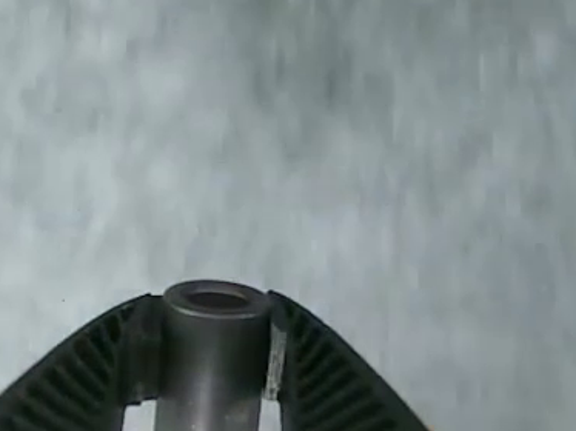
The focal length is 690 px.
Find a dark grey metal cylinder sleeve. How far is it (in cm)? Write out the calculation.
Location: (208, 388)
Opposite edges: (158, 393), (260, 400)
Apparent size = √((260 − 158)² + (400 − 393)²) = 102 px
Physical size ≈ 1.8 cm
Distance from the camera = focal length × physical size ÷ apparent size = 690 × 1.8 ÷ 102 = 12.2 cm
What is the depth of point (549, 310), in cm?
18.3
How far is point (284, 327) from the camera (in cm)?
12.1
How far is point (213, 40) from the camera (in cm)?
15.9
